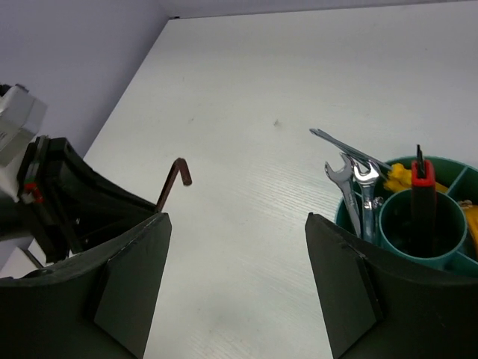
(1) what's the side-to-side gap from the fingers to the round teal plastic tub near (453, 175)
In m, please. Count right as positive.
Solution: +0.205
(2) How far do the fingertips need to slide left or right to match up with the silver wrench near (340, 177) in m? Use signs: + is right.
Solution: +0.103
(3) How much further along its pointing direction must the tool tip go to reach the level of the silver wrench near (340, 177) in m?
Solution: 0.111
